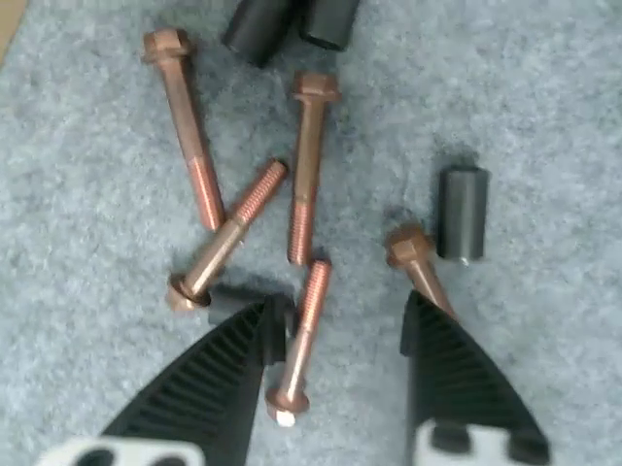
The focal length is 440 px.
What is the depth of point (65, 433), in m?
0.22
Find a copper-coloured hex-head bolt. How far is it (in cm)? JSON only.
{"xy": [167, 46], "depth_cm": 15.4}
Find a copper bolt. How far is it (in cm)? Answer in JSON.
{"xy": [286, 400], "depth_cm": 19.2}
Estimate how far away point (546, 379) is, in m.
0.20
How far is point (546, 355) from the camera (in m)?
0.20
